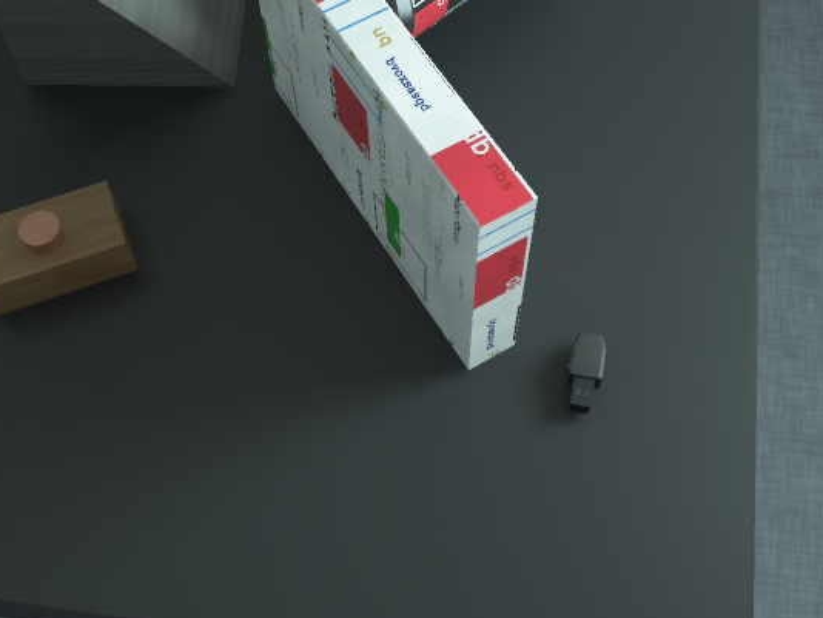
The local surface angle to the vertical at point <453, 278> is 0°.
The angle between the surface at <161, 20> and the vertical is 42°.
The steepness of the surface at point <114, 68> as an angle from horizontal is 90°.
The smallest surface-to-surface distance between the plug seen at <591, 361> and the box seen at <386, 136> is 22 mm.
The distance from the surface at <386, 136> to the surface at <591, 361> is 120 mm.
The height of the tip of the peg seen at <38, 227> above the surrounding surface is 8 mm.
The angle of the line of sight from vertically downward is 28°.
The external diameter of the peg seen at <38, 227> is 17 mm.
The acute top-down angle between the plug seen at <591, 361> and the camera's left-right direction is 79°.
